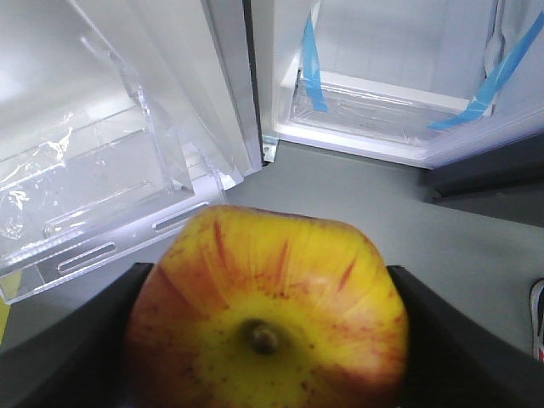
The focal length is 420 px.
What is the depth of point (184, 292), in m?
0.094
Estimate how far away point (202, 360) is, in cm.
9.1
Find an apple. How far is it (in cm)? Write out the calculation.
Position in the image: (267, 309)
Edges: (133, 306), (403, 306)
Span in the image = 403 - 133 = 270 px
True span: about 6.1 cm
Distance from the camera = focal length * true span / span in the image = 420 * 6.1 / 270 = 9.5 cm
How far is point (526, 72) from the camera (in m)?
0.546
